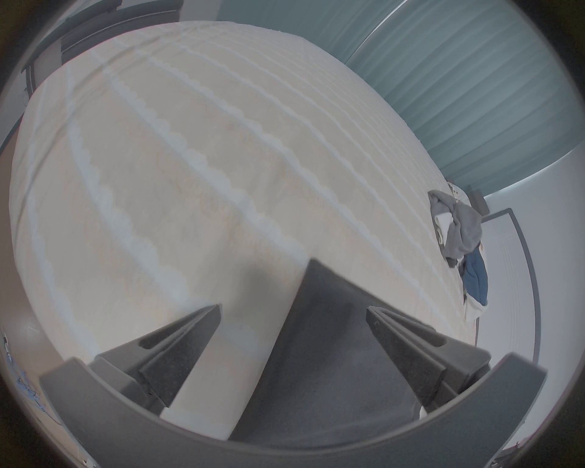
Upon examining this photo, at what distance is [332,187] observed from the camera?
173mm

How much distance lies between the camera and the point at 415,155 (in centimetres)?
48.8

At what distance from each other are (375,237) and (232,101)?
243 millimetres

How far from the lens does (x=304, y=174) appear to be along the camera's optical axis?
0.159 m

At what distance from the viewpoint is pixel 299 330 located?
0.331 ft

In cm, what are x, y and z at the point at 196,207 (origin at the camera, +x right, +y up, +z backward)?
(-6.9, 1.9, -10.4)

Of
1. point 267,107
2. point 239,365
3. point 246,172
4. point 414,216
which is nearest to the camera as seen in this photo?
point 239,365

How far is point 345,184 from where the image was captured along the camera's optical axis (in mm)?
187

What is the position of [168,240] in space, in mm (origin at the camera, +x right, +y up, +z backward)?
(-82, -4, -89)

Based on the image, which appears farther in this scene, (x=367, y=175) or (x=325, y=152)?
(x=367, y=175)

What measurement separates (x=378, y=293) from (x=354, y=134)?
26.7cm

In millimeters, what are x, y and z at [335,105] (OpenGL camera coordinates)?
(91, 266, -265)

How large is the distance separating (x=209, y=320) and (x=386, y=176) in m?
0.326

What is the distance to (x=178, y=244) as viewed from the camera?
9.2cm

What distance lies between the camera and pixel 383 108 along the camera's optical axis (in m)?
0.540

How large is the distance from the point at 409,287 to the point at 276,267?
8.32 inches

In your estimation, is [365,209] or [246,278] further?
[365,209]

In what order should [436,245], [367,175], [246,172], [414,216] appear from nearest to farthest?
[246,172] < [367,175] < [414,216] < [436,245]

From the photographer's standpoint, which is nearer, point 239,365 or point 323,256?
point 239,365

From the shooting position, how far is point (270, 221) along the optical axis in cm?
12.7

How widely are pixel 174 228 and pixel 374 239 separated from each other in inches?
7.99

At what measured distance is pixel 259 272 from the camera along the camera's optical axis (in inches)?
4.39

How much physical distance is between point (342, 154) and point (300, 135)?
0.227 ft
